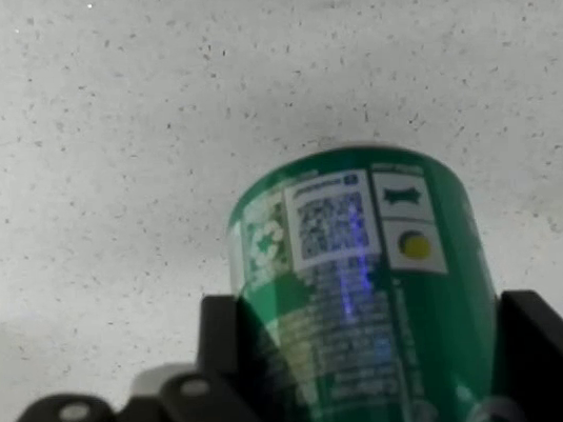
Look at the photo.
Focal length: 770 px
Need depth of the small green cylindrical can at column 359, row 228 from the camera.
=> 0.153m
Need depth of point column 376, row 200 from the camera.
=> 0.157m
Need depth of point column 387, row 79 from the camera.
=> 0.384m
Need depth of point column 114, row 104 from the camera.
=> 0.370m
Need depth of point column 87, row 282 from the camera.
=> 0.429m
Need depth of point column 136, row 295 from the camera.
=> 0.439m
